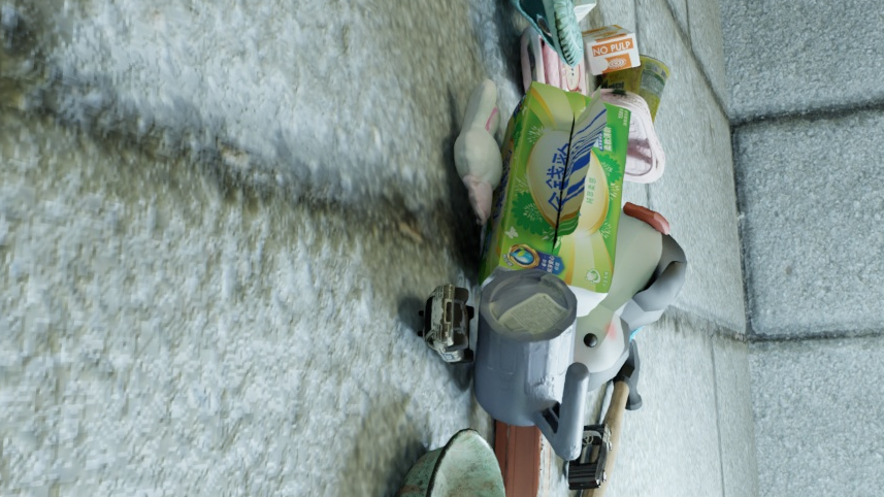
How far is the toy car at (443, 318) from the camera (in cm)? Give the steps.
Endpoints: (446, 283), (446, 362)
Actual size ≈ 6.0 cm
Apparent size = 362 − 283 = 79 px
Focal length ≈ 950 px
Distance from the camera = focal length × actual size ÷ apparent size = 950 × 6.0 ÷ 79 = 72.2 cm
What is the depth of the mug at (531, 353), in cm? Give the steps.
Endpoints: (500, 270), (572, 460)
Actual size ≈ 16.3 cm
Apparent size = √((572 − 500)² + (460 − 270)²) = 203 px
Distance from the camera = focal length × actual size ÷ apparent size = 950 × 16.3 ÷ 203 = 76.3 cm
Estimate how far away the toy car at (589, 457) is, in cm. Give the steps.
Endpoints: (592, 424), (583, 490)
Actual size ≈ 7.3 cm
Apparent size = √((592 − 583)² + (490 − 424)²) = 67 px
Distance from the camera = focal length × actual size ÷ apparent size = 950 × 7.3 ÷ 67 = 103.5 cm
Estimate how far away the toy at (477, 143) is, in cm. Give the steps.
Endpoints: (476, 88), (482, 225)
Actual size ≈ 11.9 cm
Apparent size = √((482 − 476)² + (225 − 88)²) = 137 px
Distance from the camera = focal length × actual size ÷ apparent size = 950 × 11.9 ÷ 137 = 82.5 cm
